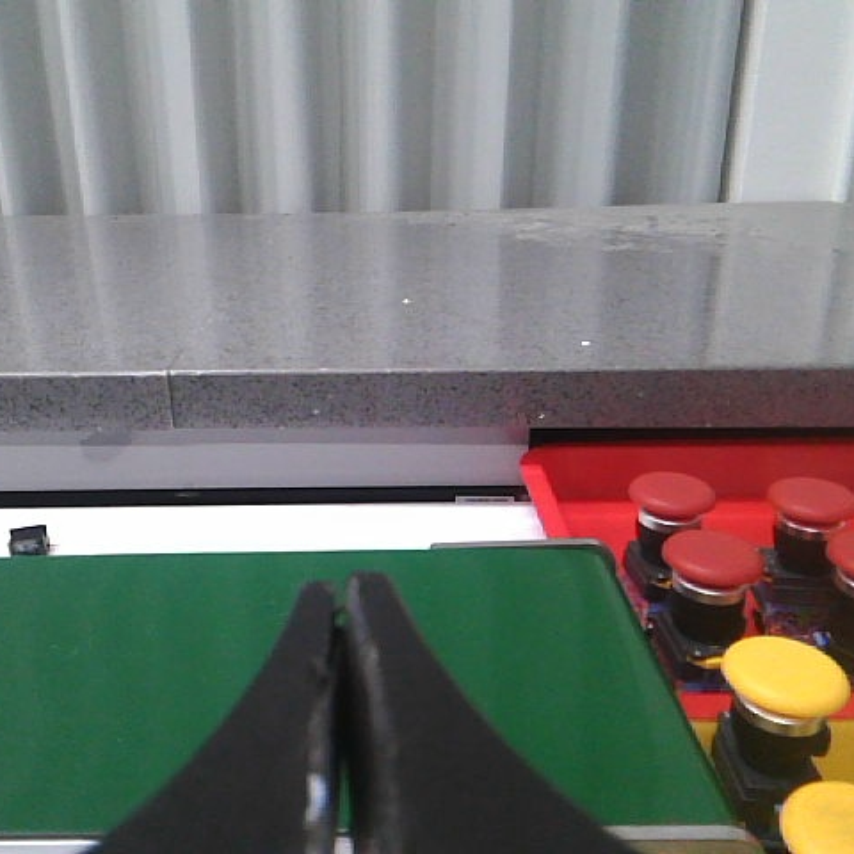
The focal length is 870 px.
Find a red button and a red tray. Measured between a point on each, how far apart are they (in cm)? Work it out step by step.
Red button: at (710, 559), depth: about 35.6 cm
Red tray: at (577, 481), depth: about 55.3 cm
Difference in the image plane: about 1.5 cm
Depth difference = 55.3 - 35.6 = 19.7 cm
Distance = sqrt(difference in the image plane^2 + depth difference^2) = sqrt(1.5^2 + 19.7^2) = 19.8 cm
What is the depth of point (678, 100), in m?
1.05
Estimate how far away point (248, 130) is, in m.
1.08
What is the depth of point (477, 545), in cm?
38.5
